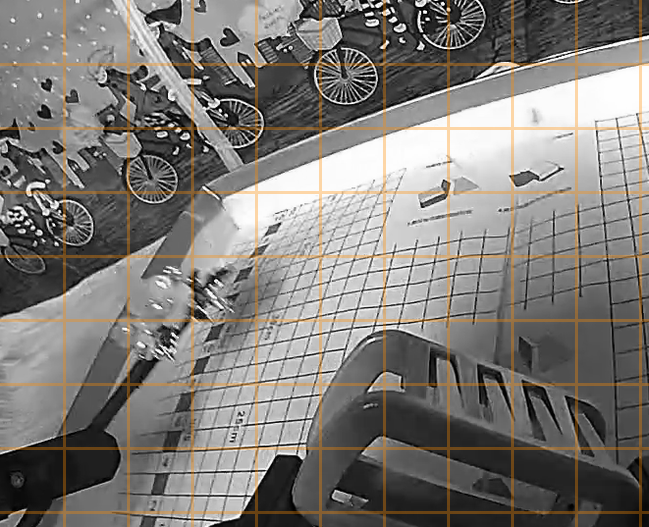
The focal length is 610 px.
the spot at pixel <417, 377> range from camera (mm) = 104
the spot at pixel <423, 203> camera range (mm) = 273
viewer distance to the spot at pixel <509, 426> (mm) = 96
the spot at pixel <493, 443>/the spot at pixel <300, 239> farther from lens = spot at pixel <300, 239>
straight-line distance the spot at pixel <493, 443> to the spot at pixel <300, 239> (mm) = 227
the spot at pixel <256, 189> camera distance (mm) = 348
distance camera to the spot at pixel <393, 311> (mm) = 231
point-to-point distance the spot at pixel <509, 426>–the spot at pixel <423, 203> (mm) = 186
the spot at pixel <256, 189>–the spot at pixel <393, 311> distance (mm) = 148
